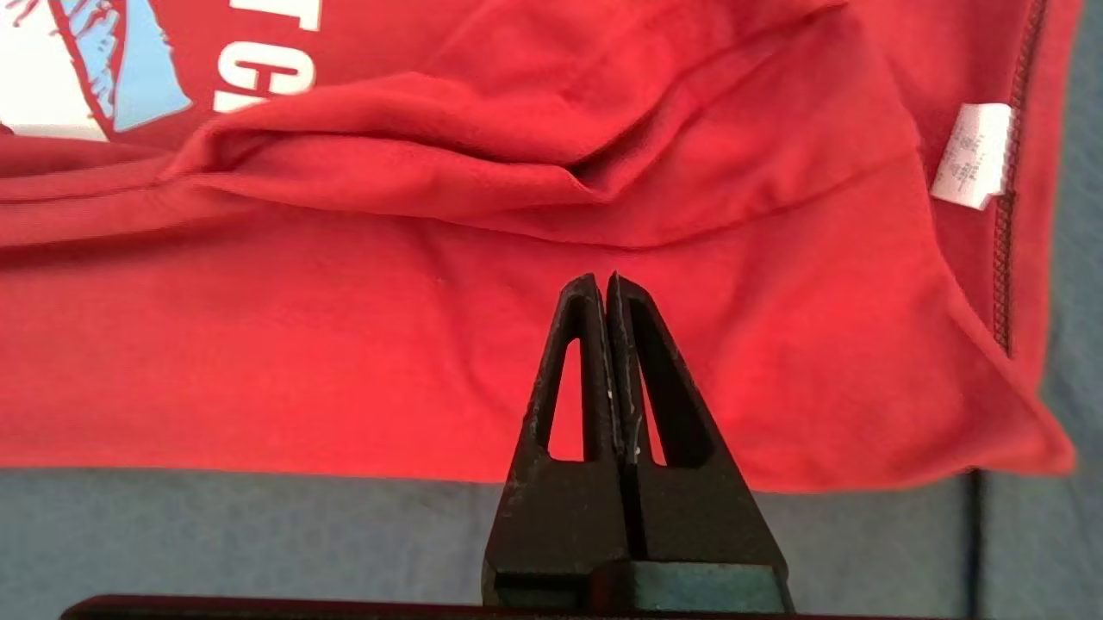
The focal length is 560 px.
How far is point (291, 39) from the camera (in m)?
0.152
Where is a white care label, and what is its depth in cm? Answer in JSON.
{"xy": [969, 156], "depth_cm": 15.5}
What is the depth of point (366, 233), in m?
0.148
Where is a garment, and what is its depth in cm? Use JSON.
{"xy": [431, 361], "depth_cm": 15.3}
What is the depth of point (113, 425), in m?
0.151
